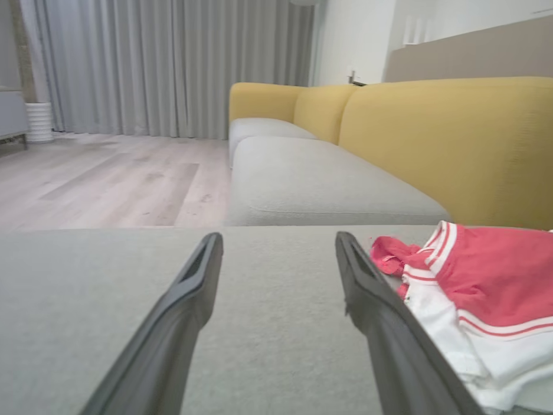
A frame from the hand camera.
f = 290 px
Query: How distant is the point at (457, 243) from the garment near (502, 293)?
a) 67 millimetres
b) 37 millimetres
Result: a) 67 millimetres
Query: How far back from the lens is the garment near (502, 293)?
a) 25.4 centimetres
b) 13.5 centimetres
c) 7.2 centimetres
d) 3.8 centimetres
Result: a) 25.4 centimetres
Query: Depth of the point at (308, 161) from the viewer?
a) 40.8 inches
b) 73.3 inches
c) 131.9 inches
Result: a) 40.8 inches
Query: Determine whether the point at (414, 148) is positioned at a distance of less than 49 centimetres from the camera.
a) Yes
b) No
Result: b) No
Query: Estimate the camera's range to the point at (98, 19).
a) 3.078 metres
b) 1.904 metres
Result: a) 3.078 metres
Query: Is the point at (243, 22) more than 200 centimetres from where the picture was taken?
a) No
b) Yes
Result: b) Yes
